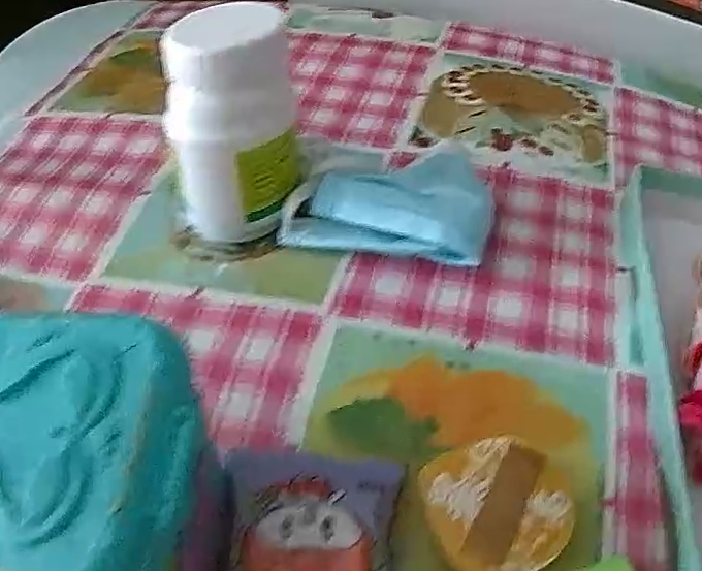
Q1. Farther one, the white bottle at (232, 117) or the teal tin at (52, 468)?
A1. white bottle

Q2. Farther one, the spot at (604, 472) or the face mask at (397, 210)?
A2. face mask at (397, 210)

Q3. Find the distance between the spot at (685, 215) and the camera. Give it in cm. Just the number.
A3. 30.4

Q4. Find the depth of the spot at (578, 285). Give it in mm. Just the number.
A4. 278

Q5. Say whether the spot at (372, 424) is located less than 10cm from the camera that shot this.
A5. no

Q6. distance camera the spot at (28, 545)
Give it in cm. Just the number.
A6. 12.1

